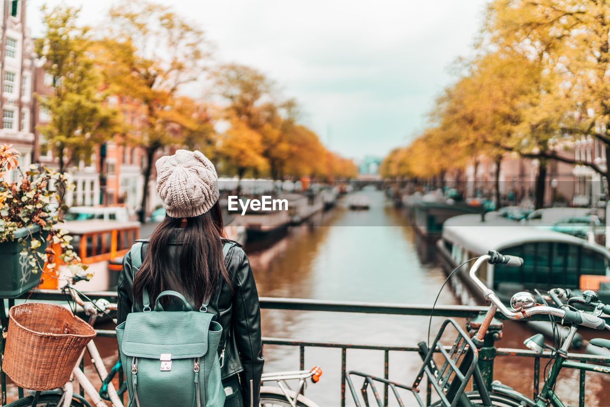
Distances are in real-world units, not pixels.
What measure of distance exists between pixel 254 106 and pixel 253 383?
29.5 m

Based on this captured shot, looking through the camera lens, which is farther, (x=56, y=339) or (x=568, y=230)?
(x=568, y=230)

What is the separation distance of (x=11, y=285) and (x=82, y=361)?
49 cm

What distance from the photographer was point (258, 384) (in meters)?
1.78

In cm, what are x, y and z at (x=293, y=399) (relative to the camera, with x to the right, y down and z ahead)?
(-4, 75, 208)

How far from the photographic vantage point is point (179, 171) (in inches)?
65.1

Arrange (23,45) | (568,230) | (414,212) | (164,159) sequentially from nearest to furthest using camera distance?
1. (164,159)
2. (23,45)
3. (568,230)
4. (414,212)

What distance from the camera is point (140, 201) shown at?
26.1 m

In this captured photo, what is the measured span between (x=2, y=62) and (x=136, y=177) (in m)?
22.0

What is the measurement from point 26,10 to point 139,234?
735 cm

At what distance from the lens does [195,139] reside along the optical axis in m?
21.7

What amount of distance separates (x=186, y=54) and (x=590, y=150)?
16.4 metres

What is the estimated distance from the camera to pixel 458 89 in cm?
1666

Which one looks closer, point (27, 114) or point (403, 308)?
point (403, 308)

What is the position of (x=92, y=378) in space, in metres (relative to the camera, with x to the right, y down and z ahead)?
(-3.93, 3.24, 10.07)

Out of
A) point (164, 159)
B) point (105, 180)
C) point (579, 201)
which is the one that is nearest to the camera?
point (164, 159)

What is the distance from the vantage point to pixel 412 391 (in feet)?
6.99

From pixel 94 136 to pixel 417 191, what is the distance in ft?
61.6

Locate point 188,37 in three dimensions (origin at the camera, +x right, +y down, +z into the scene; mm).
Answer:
(-4329, -6153, 20250)

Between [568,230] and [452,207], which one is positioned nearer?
[568,230]

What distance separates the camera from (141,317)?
158 centimetres

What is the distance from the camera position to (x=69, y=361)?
2.00m

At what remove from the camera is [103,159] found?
16.2 m
